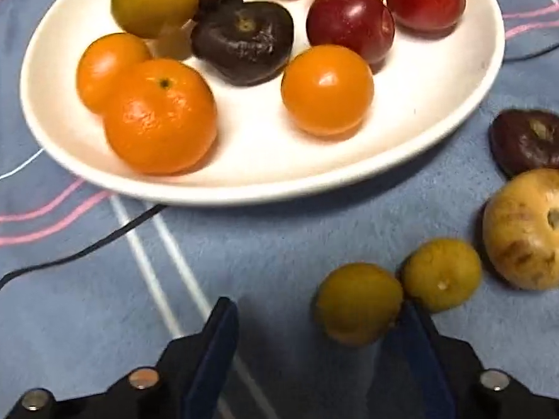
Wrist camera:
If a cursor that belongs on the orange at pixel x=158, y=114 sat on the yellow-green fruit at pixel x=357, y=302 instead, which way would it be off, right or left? right
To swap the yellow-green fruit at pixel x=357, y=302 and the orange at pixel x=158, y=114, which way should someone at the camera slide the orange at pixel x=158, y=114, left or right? right
